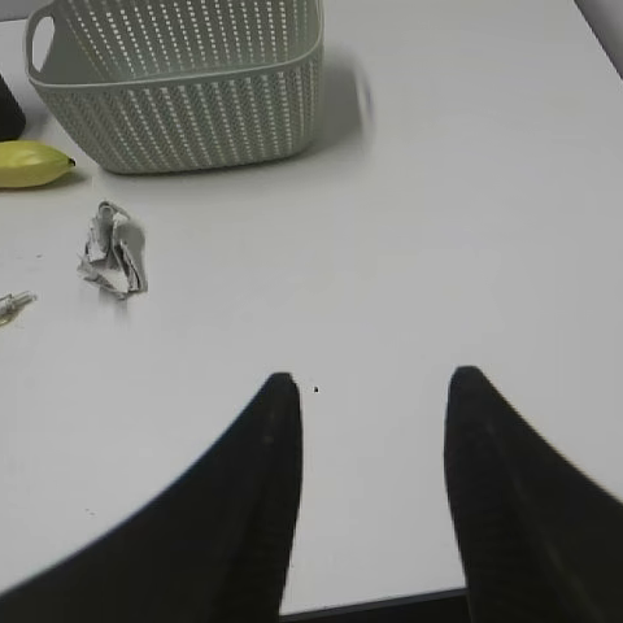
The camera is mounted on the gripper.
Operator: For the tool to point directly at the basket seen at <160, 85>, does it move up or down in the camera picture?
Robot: up
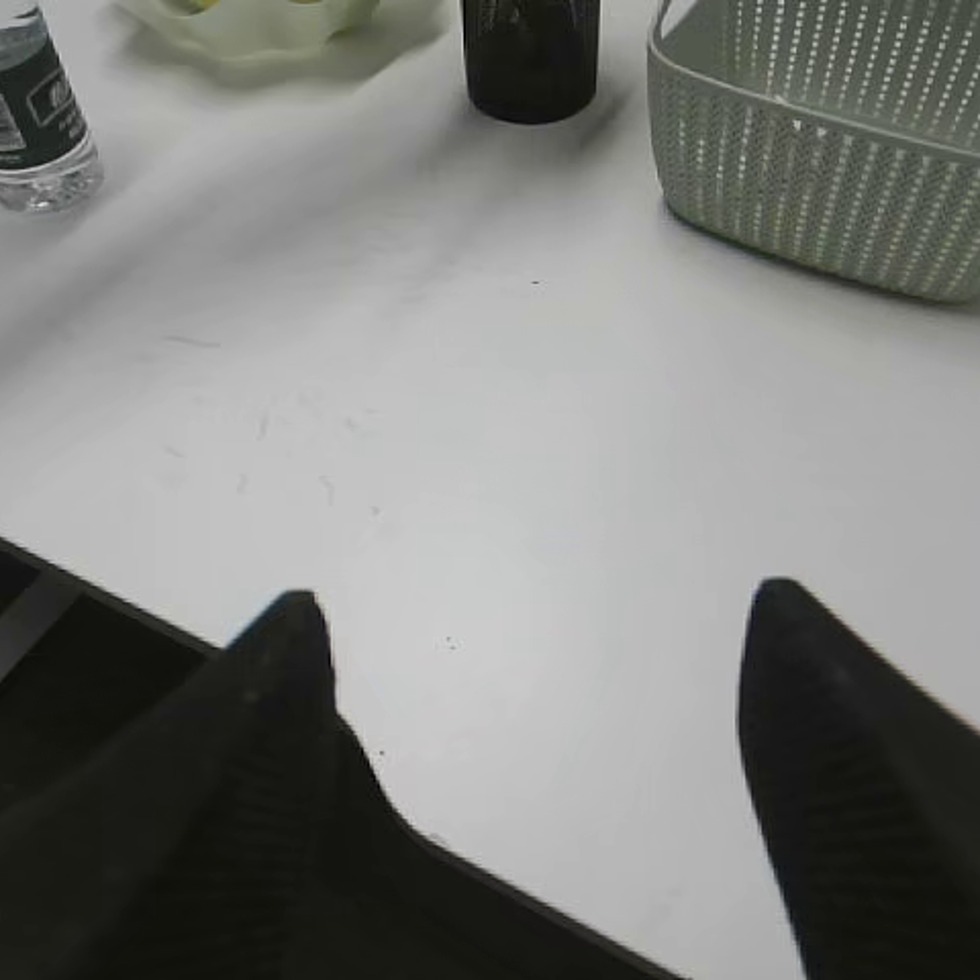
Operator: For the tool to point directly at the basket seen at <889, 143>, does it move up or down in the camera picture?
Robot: up
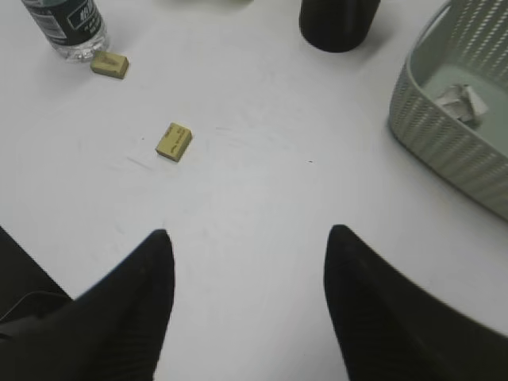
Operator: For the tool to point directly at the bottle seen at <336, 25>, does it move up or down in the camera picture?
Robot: up
